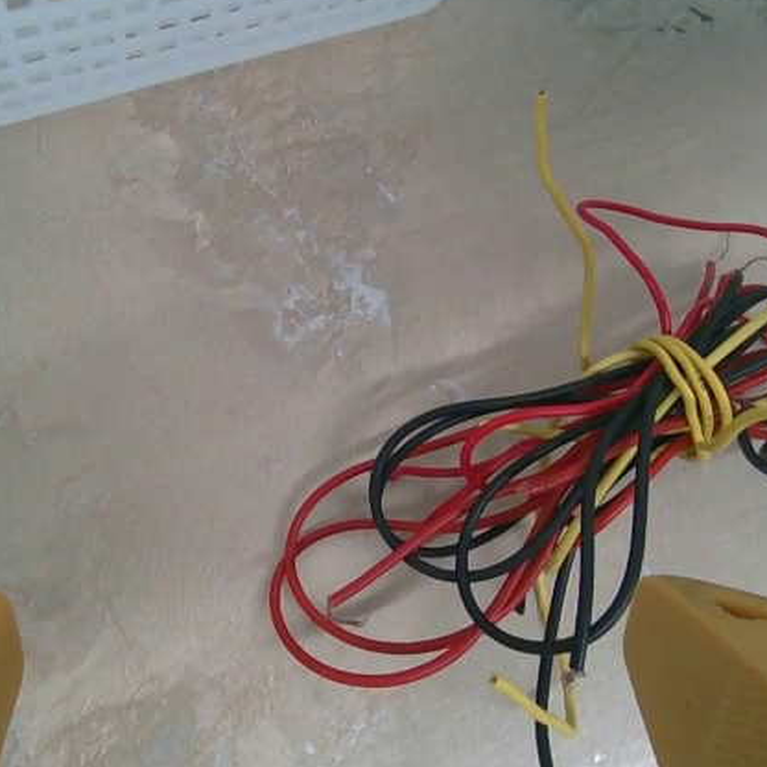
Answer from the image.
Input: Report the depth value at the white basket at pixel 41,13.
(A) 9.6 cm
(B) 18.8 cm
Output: B
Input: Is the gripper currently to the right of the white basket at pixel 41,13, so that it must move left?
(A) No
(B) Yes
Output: B
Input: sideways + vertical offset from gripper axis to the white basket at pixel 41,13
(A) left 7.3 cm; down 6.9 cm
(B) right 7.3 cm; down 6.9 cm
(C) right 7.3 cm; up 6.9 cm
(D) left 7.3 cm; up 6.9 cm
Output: D
